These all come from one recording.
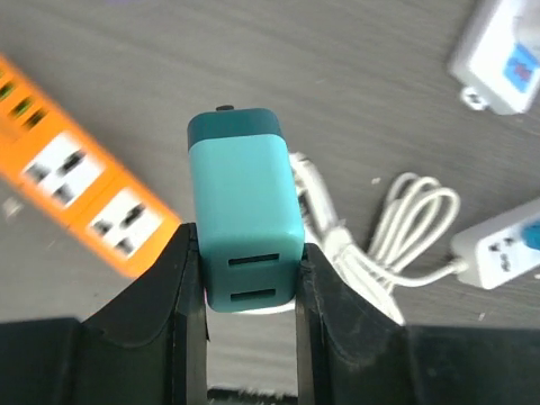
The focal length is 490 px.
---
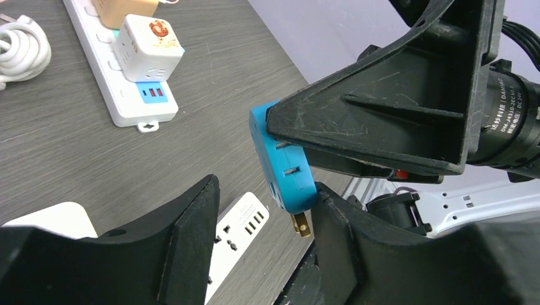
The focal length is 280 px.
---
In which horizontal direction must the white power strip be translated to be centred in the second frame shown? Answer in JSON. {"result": "right"}
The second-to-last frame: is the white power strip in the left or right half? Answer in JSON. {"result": "right"}
